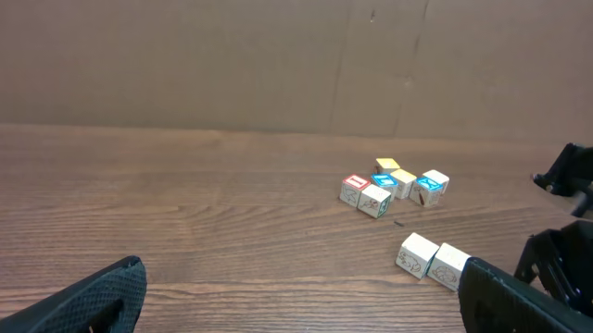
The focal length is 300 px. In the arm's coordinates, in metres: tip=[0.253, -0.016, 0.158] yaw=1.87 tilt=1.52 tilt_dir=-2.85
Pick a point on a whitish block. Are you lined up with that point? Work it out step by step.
Whitish block: at (419, 249)
Going straight down, the gripper lands: below the picture
Offset right in the picture ≈ 0.143 m
Offset up in the picture ≈ 0.166 m
Picture right, in the arm's axes = (cos(yaw), sin(yaw)) = (cos(1.87), sin(1.87)) = (-0.295, 0.956)
Picture up, in the arm's axes = (-sin(yaw), cos(yaw)) = (-0.956, -0.295)
Move = offset right × picture right + offset up × picture up = 0.143 × (-0.295, 0.956) + 0.166 × (-0.956, -0.295) = (-0.201, 0.088) m
New position = tip + move = (0.253, -0.016) + (-0.201, 0.088) = (0.052, 0.072) m
Length of the move = √((-0.201)² + 0.088²) = 0.219 m
Lined up (within 0.02 m)? 0.219 ≥ 0.02, so no
